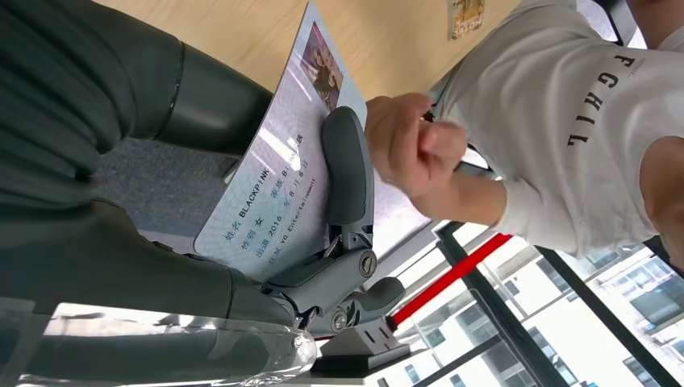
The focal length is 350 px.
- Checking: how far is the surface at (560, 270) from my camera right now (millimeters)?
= 3015
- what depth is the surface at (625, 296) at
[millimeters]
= 2784
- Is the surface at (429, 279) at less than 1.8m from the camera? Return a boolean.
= False
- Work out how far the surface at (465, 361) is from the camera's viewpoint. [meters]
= 3.276
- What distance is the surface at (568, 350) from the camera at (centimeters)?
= 283.3
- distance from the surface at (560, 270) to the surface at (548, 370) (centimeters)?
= 83.1
